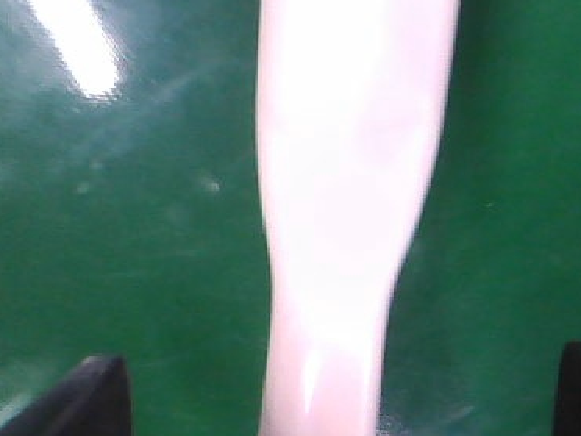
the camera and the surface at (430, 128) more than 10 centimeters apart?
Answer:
Yep
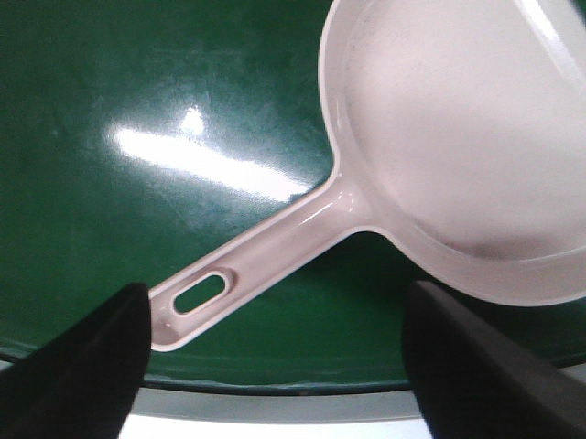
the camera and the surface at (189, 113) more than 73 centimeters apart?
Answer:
Nope
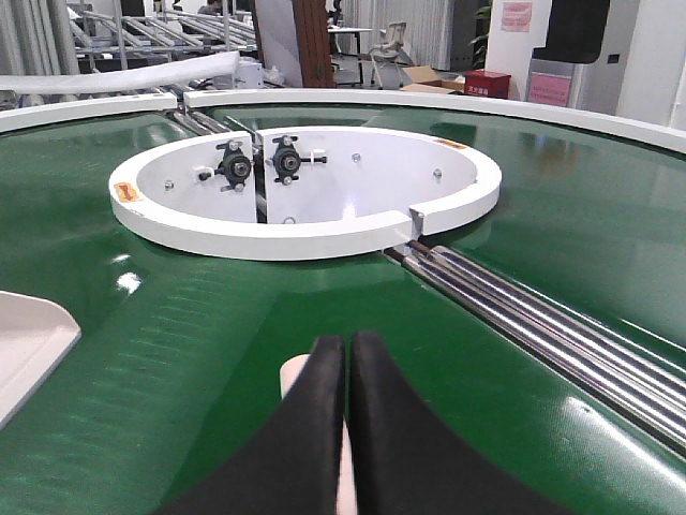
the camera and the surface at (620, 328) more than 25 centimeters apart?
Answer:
Yep
